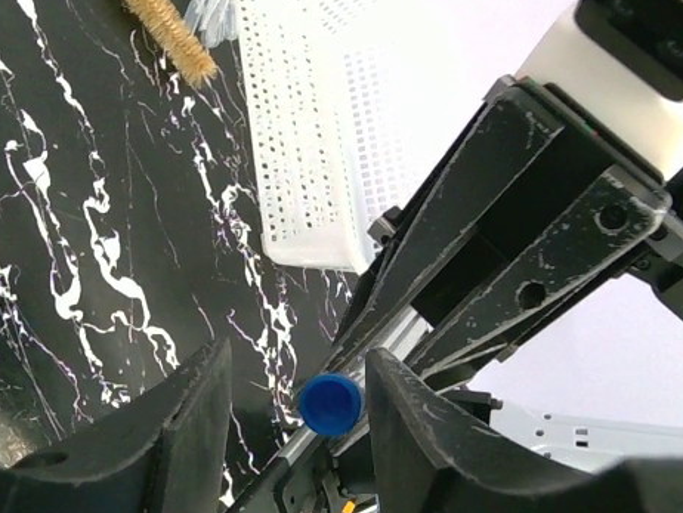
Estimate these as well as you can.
pixel (235, 30) depth value:
49.8 centimetres.
pixel (614, 173) depth value:
17.4 centimetres.
pixel (555, 283) depth value:
18.0 centimetres.
pixel (679, 93) depth value:
17.2 centimetres.
pixel (365, 506) depth value:
52.9 centimetres.
